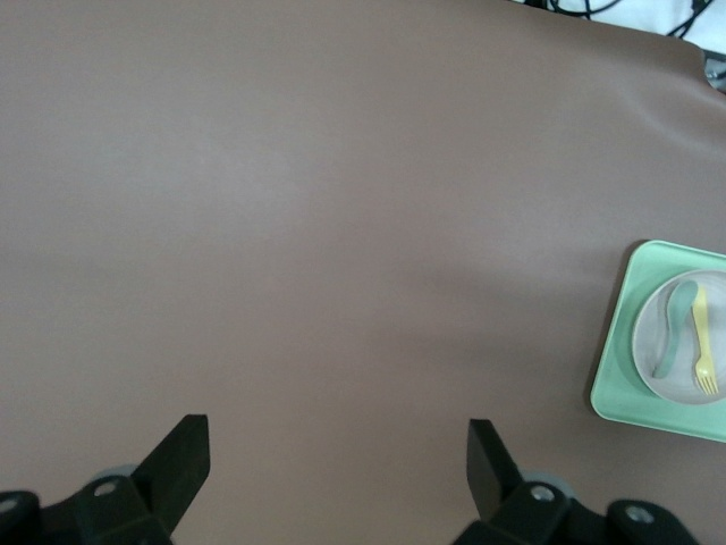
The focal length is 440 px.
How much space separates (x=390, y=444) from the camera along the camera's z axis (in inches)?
24.96

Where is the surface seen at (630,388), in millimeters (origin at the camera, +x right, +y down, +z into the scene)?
(385, 163, 637)

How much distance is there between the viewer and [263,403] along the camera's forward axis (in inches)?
24.32

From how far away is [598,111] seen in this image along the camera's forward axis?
0.594 m

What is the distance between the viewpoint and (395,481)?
641 mm

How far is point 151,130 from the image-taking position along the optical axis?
568 millimetres

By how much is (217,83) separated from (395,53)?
9.24 inches

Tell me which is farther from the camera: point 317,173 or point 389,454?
point 389,454

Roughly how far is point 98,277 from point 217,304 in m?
0.162

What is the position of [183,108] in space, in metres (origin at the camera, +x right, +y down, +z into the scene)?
(-0.238, -0.219, 0.567)

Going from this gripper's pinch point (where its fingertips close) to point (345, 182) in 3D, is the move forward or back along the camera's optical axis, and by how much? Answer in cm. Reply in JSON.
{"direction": "forward", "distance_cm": 42.4}

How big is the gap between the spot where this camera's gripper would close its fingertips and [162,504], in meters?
0.064

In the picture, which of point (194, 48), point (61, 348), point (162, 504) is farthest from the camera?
point (61, 348)

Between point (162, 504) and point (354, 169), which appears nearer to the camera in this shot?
point (162, 504)

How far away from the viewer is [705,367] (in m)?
0.629

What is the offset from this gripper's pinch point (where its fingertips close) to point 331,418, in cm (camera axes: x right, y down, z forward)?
(-3.9, 13.8, 46.1)

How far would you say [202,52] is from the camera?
1.838ft

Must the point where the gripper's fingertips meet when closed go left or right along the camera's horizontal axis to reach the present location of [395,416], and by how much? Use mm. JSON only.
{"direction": "right", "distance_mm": 52}

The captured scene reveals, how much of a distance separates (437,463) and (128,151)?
0.606 meters

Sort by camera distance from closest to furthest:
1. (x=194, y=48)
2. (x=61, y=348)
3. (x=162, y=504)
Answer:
(x=162, y=504) < (x=194, y=48) < (x=61, y=348)

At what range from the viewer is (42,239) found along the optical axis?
577mm

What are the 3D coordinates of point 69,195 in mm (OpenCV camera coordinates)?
(-390, -107, 573)

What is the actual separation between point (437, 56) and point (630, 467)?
65.8 centimetres

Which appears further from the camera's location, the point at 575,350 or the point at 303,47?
the point at 575,350

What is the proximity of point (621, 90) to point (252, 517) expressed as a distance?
79.3cm

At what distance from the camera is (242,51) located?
1.846 feet

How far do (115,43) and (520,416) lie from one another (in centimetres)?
74.3
